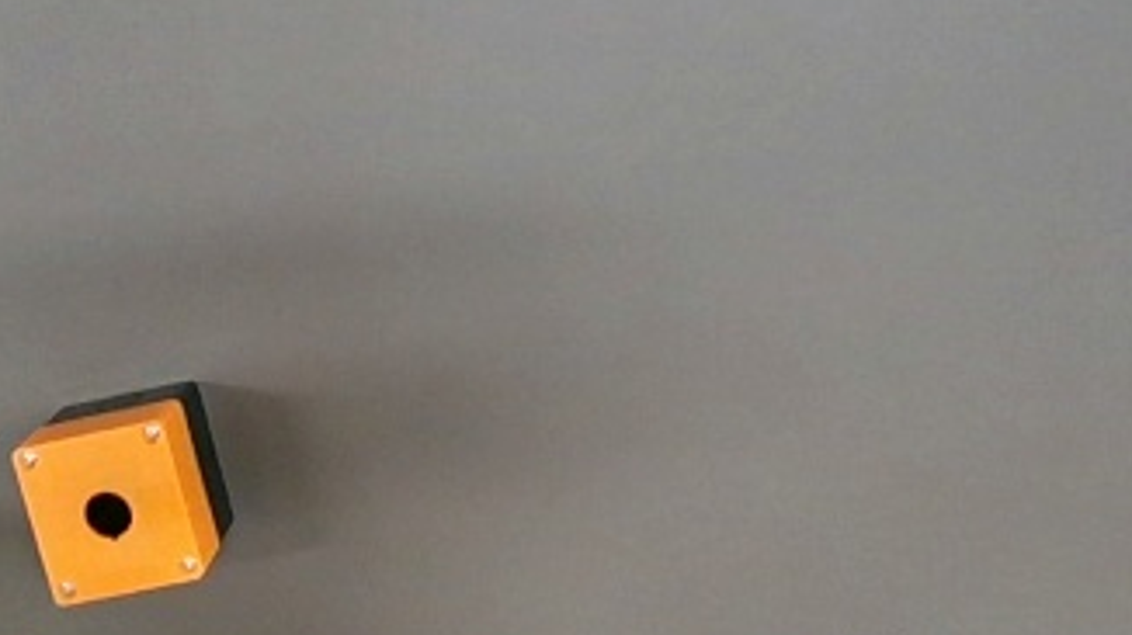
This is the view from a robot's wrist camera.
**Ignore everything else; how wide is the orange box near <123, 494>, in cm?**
8.2 cm

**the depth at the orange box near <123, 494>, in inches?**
23.7 in

